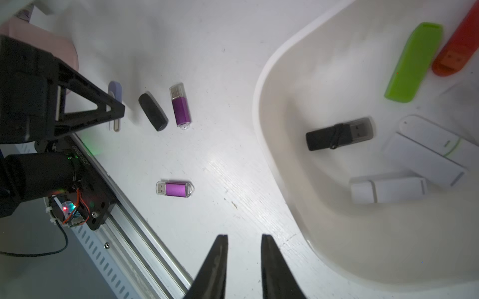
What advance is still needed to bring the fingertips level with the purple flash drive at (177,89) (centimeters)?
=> approximately 15.1 cm
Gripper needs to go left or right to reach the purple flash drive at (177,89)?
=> left
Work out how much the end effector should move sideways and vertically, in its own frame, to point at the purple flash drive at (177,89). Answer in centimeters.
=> left by 7.9 cm, then up by 5.6 cm
